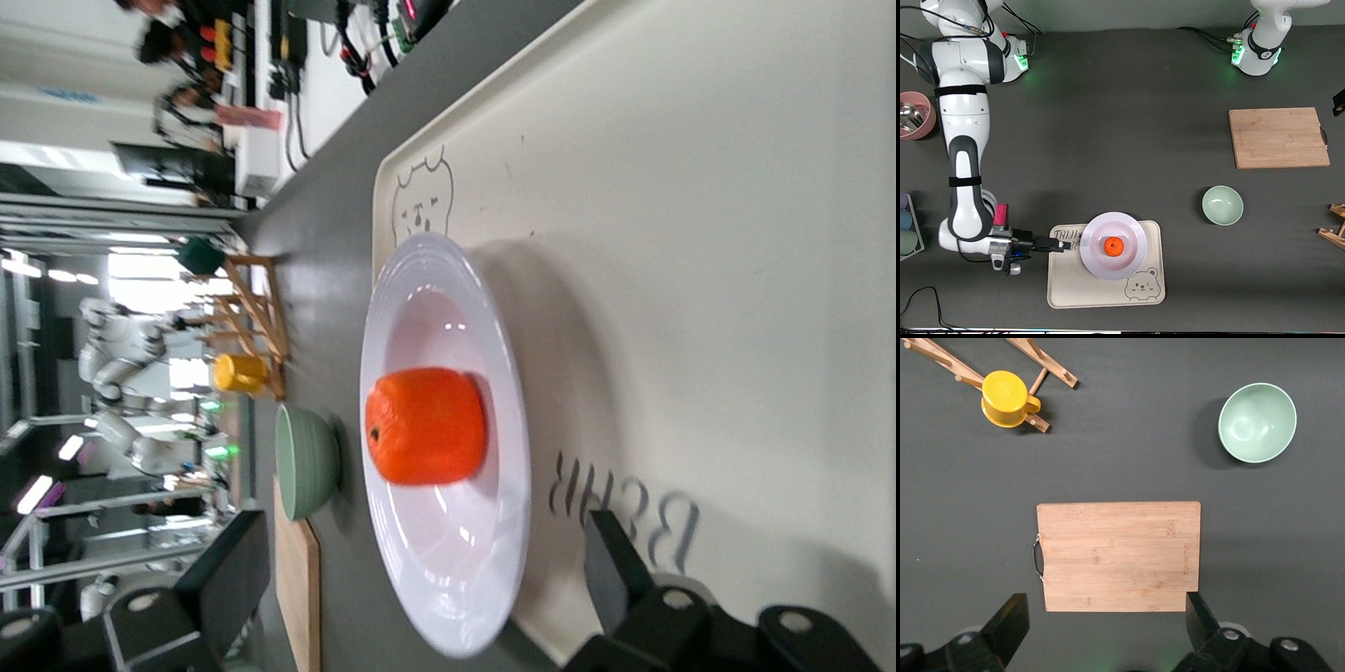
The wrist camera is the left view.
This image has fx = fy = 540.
(1) Which one is closer to the lens, the orange at (428,427) or the surface at (864,403), in this image?
Solution: The surface at (864,403)
(2) Say how much deeper the plate at (446,538) sits than the surface at (858,170). Give it in cm. A rough figure will do.
Solution: ~18 cm
(3) So how far away from us is the surface at (696,649) in this picture, in cm? A rough figure will do.
Solution: ~9 cm
(4) Out of the surface at (856,505) and the surface at (258,448), which is closer in?
Solution: The surface at (856,505)
(5) what depth is the surface at (307,203) at
Give it in cm. A rough figure will do.
Solution: ~78 cm
